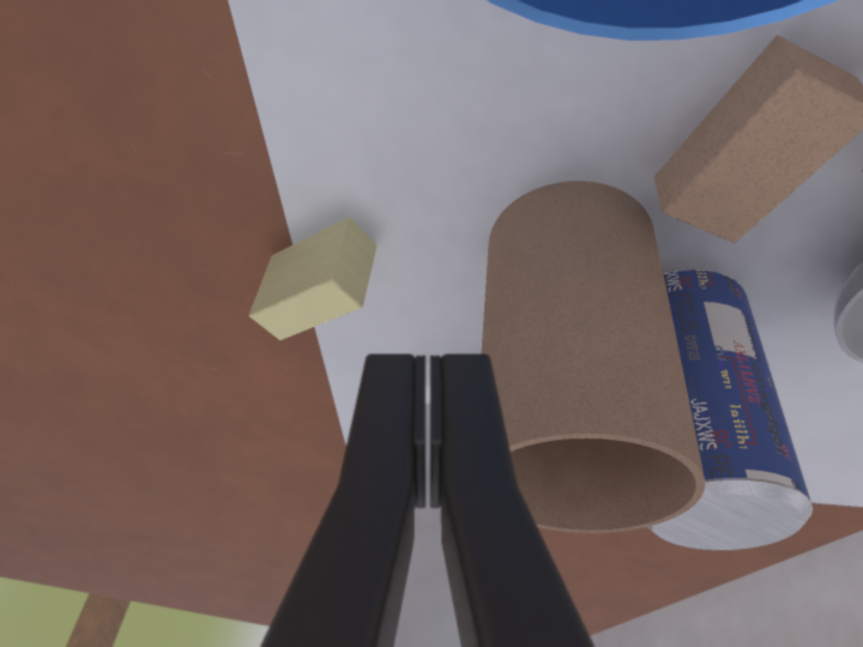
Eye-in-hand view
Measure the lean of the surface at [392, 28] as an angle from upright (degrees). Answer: 90
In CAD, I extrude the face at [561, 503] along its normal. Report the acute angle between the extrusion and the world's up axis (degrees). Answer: 90
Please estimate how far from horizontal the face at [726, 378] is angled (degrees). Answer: 90
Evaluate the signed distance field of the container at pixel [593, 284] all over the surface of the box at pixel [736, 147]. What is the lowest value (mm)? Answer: 14
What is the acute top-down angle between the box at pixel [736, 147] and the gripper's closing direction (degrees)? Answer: 68
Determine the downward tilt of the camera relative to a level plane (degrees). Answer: 39
